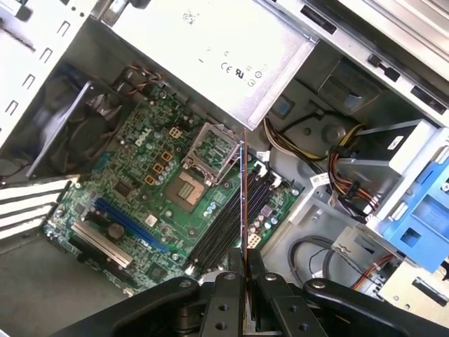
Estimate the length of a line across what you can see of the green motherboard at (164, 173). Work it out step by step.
Physical size ≈ 24.0 cm
Edges: (99, 270), (203, 118)
Apparent size = √((203 - 99)² + (270 - 118)²) = 184 px
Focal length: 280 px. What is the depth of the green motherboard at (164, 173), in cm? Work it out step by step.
Distance = focal length × physical size / apparent size = 280 × 24.0 / 184 = 36.5 cm
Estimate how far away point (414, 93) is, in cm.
18.6
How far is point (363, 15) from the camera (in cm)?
17.8
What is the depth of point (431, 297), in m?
0.199
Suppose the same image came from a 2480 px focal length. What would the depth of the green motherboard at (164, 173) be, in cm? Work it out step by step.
Distance = focal length × physical size / apparent size = 2480 × 24.0 / 184 = 323.5 cm
